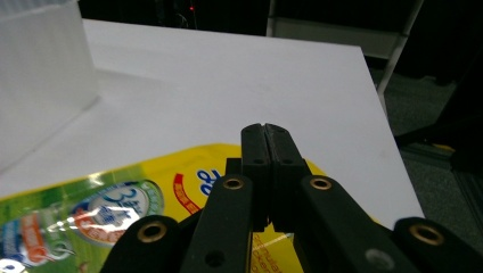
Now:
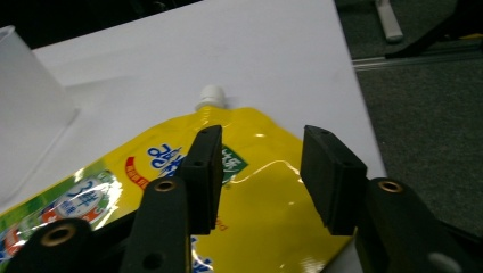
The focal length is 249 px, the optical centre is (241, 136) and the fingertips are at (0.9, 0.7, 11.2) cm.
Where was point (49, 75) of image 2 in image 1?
[88, 50]
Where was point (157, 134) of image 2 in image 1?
[206, 157]
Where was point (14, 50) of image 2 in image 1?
[69, 14]
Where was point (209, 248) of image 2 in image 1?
out of view
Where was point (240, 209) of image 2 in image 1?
out of view
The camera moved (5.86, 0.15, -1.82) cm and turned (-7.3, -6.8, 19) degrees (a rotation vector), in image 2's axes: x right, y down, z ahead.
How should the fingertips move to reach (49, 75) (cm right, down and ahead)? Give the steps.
In image 1: (88, 50)
Lens distortion: small
Without the rotation = (88, 50) rotated by (7.3, 6.8, -19) degrees = (97, 70)
Shift in x = 97 − 49 = 48 px
Pixels from centre = 97 − 241 = -144 px
Depth = (focal length × move right − pixels from centre × move ahead) / shift = (249 × 5.86 − (-144) × (-1.82)) / 48 = (1459.14 − 262.08) / 48 = 1197.06 / 48 = 24.9 cm
Right of the camera ≈ -19.4 cm
Down from the camera ≈ -6.2 cm
From the fingertips = (right, down, depth) − fingertips = (-19.4, -6.2, 24.9) − (0.9, 0.7, 11.2) = (-20.3, -6.9, 13.7) cm
Between the fingers? no
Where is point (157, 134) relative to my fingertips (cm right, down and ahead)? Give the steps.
In image 1: (206, 157)
Lens distortion: small
Without the rotation = (206, 157) rotated by (7.3, 6.8, -19) degrees = (239, 131)
Shift in x = 239 − 157 = 82 px
Pixels from centre = 239 − 241 = -2 px
Depth = (focal length × move right − pixels from centre × move ahead) / shift = (249 × 5.86 − (-2) × (-1.82)) / 82 = (1459.14 − 3.64) / 82 = 1455.5 / 82 = 17.8 cm
Right of the camera = (x − centre x) × depth / focal length = (157 − 241) × 17.8 / 249 = -6.0 cm
Down from the camera = (y − centre y) × depth / focal length = (134 − 136) × 17.8 / 249 = -0.1 cm
From the fingertips = (right, down, depth) − fingertips = (-6.0, -0.1, 17.8) − (0.9, 0.7, 11.2) = (-6.9, -0.8, 6.6) cm
Between the fingers? no
